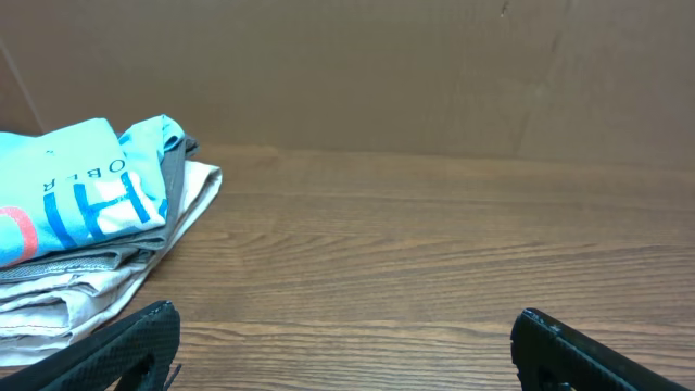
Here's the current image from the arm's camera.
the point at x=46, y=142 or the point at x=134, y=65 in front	point at x=46, y=142
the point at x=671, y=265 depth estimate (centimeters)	40.4
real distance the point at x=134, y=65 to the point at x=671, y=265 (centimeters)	75.5
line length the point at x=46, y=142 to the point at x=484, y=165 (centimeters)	59.7
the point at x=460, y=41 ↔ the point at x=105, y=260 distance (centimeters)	52.5
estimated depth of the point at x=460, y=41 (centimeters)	53.0
